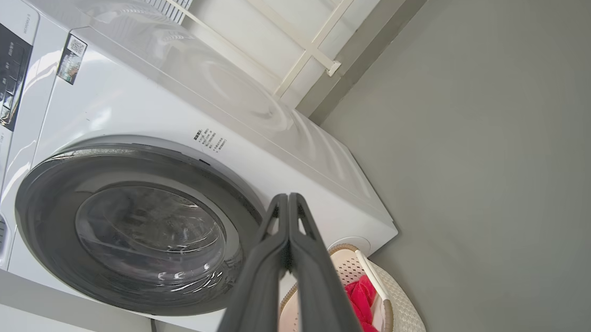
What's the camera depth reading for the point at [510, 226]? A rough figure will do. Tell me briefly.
477 millimeters from the camera.

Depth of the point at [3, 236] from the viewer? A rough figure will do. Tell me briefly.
Estimated at 517 millimeters.

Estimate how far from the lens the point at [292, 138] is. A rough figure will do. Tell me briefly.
About 657 millimeters.

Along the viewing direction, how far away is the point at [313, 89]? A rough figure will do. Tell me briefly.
Its depth is about 1537 millimeters.

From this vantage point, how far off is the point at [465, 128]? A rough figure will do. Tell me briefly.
I'd estimate 671 millimeters.

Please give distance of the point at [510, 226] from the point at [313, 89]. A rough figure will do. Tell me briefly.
1231 millimeters

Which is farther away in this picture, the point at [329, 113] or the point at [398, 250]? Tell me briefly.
The point at [329, 113] is further away.

